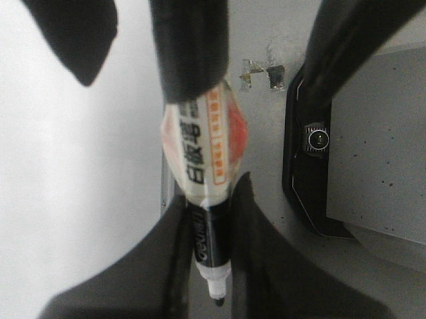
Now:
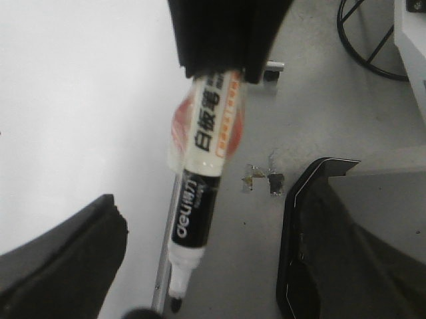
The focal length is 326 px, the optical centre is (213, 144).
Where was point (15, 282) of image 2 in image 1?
on the gripper
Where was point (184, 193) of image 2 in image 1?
moved
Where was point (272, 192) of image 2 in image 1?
[272, 86]
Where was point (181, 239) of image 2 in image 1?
moved
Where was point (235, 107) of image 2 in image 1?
moved
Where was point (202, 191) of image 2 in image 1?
moved
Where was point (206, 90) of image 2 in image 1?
moved
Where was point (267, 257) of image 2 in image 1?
[272, 152]
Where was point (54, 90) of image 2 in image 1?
out of view
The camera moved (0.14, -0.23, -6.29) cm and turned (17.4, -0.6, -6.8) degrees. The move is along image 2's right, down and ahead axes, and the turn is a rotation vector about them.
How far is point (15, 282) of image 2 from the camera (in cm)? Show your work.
Same point in image 1: it moves with the camera, so can't triangulate
Depth by eye ≈ 6.4 cm
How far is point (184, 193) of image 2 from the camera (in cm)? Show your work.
Same point in image 1: it moved, so can't triangulate
Depth by eye ≈ 12.1 cm
